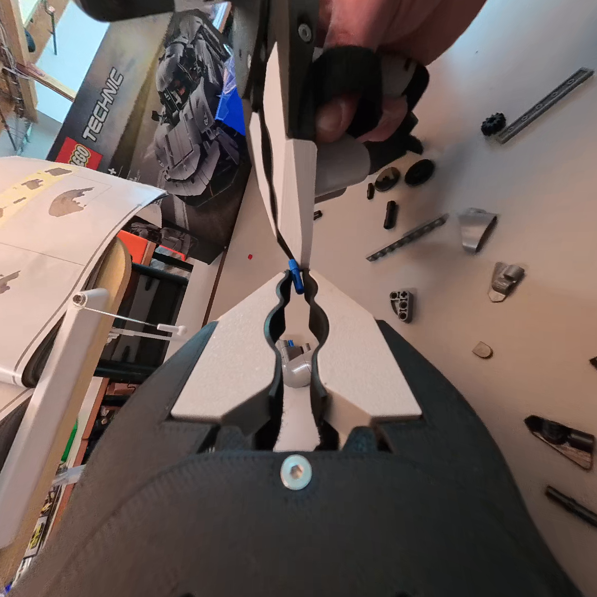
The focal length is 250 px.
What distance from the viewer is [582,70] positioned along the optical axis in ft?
0.488

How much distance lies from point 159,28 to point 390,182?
19.02 inches

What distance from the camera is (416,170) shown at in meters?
0.214

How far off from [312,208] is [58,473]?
0.334 metres

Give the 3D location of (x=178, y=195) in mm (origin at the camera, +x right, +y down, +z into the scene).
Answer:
(-206, -178, 430)

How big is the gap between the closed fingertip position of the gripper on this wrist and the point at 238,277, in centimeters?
27.6

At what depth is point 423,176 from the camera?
207 mm

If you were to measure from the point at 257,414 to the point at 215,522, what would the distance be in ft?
0.090

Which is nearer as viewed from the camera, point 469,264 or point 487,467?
point 487,467

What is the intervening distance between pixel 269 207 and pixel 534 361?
0.165m

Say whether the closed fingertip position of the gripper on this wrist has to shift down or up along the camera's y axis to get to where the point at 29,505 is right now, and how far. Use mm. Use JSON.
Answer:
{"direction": "down", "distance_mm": 189}

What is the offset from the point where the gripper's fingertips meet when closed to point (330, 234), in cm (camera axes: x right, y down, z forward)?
(3.5, -5.5, 12.5)

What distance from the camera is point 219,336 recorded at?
0.087 meters

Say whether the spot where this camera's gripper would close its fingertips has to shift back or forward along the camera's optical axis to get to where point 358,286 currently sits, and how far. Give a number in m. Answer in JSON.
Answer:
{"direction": "forward", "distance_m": 0.075}

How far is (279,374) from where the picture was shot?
75 millimetres

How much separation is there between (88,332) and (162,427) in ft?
0.767

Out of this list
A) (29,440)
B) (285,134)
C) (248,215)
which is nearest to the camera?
(285,134)

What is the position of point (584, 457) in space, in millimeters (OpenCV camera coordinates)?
(123, 68, 107)

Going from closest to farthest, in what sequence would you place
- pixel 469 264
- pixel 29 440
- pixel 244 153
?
1. pixel 469 264
2. pixel 29 440
3. pixel 244 153

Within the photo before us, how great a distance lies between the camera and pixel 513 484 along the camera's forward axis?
0.168 ft

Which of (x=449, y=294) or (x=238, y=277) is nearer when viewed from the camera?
(x=449, y=294)

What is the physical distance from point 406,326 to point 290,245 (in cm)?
10.7

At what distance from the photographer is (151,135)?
1.315ft

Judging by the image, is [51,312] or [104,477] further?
[51,312]

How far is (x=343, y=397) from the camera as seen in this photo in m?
0.067

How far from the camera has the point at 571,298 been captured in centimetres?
12.7

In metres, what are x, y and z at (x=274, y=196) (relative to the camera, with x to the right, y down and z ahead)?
(-0.014, -0.057, 0.140)
